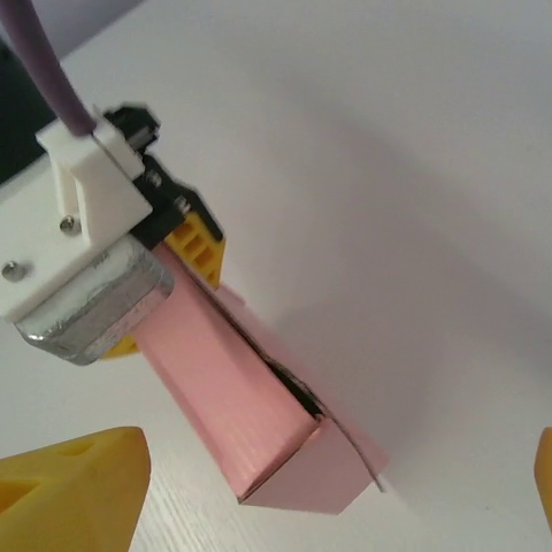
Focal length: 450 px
[INFO] the pink box located at (288, 459) left/right of gripper: left
[INFO] approach-axis distance from the fingertips to the pink box located at (288, 459): 5 centimetres
[INFO] required vertical gripper shift to the pink box located at (288, 459), wrist frame: down: 6 centimetres
